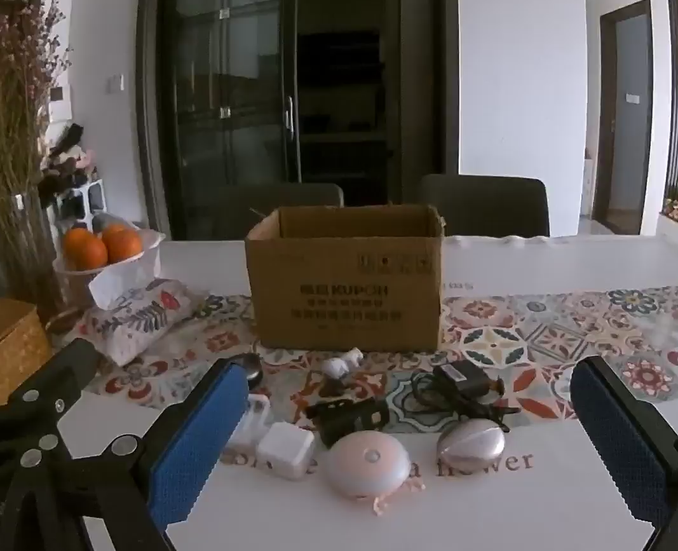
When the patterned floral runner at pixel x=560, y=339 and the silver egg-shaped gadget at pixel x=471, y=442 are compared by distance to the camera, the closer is the silver egg-shaped gadget.
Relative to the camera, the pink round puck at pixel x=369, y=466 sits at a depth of 0.29 metres.
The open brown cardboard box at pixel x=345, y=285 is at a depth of 0.45 metres.
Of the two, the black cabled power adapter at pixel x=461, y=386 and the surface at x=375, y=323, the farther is the surface at x=375, y=323.
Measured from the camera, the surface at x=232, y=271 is 0.77 metres away.
